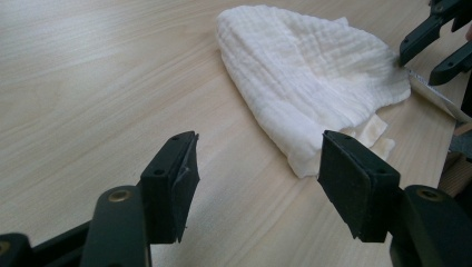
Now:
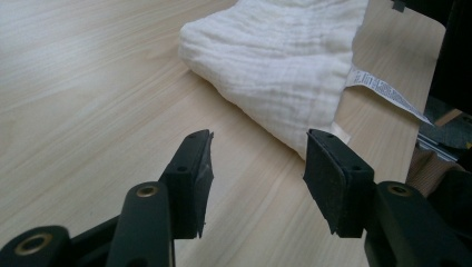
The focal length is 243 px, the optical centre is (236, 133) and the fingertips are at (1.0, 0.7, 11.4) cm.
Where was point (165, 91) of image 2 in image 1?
[194, 71]
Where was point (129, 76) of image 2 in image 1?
[165, 50]
